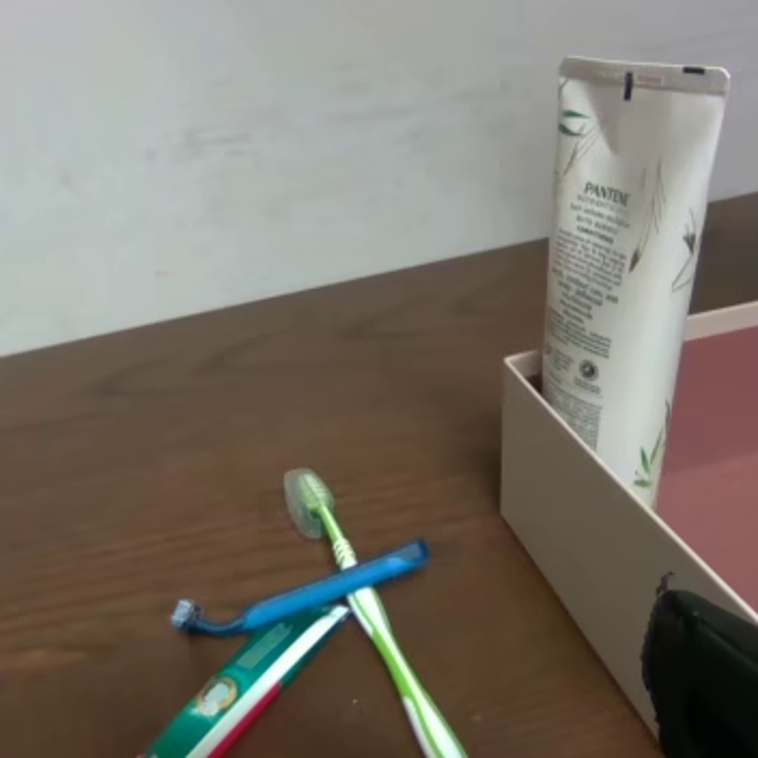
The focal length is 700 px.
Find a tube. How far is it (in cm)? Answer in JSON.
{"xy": [640, 123], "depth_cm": 22.3}
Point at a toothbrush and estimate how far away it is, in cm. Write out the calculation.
Location: (401, 563)
Edge pixels: (174, 626), (425, 562)
Size in the image = √((425 − 174)² + (626 − 562)²) = 259 px
Actual size ≈ 11.8 cm
Depth = focal length × actual size ÷ size in the image = 700 × 11.8 ÷ 259 = 31.9 cm
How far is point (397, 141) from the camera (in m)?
0.595
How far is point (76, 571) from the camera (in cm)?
36.5
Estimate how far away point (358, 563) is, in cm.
32.2
